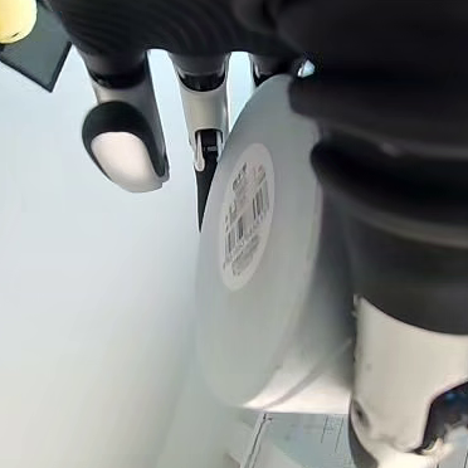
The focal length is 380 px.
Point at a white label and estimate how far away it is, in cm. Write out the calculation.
Location: (247, 208)
Endpoints: (233, 290), (258, 143)
Apparent size = √((258 - 233)² + (290 - 143)²) = 149 px
Real size ≈ 4.0 cm
Depth = focal length × real size / apparent size = 380 × 4.0 / 149 = 10.2 cm
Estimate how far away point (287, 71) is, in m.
0.132
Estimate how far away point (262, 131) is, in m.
0.102
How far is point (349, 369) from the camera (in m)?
0.081
